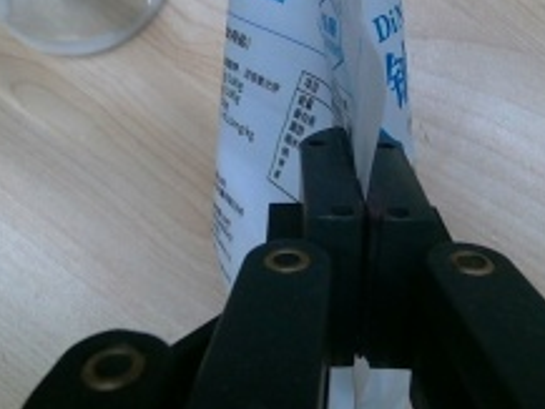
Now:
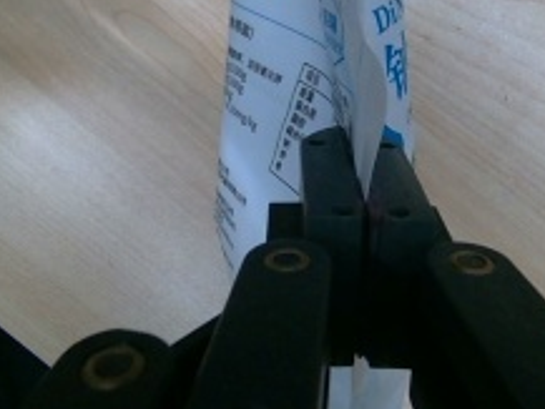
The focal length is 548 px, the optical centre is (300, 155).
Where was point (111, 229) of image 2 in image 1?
[6, 316]
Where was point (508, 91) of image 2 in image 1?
[428, 129]
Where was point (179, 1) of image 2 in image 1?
[79, 67]
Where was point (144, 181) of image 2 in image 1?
[42, 259]
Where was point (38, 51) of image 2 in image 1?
out of view
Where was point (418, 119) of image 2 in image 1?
hidden
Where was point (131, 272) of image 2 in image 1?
[28, 365]
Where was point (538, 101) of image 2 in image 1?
[461, 137]
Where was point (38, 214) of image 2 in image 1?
out of view
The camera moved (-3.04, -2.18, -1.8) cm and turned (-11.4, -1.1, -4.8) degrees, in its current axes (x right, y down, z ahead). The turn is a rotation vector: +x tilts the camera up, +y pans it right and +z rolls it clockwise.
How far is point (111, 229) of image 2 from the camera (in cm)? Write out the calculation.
In image 1: (6, 316)
Lens distortion: small
With the camera's turn undone = (6, 316) rotated by (11.4, 1.1, 4.8) degrees = (21, 178)
Shift in x = 21 - 111 = -90 px
Pixels from centre = 21 - 300 = -279 px
Depth = (focal length * move right - pixels from centre * move ahead) / shift = (548 * (-3.04) - (-279) * (-1.8)) / (-90) = (-1665.92 - 502.2) / (-90) = -2168.12 / (-90) = 24.1 cm
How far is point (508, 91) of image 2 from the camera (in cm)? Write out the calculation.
In image 1: (428, 129)
Lens distortion: small
With the camera's turn undone = (428, 129) rotated by (11.4, 1.1, 4.8) degrees = (449, 29)
Shift in y = 29 - 91 = -62 px
Pixels from centre = 29 - 155 = -126 px
Depth = (focal length * move down - pixels from centre * move ahead) / shift = (548 * (-2.18) - (-126) * (-1.8)) / (-62) = (-1194.64 - 226.8) / (-62) = -1421.44 / (-62) = 22.9 cm
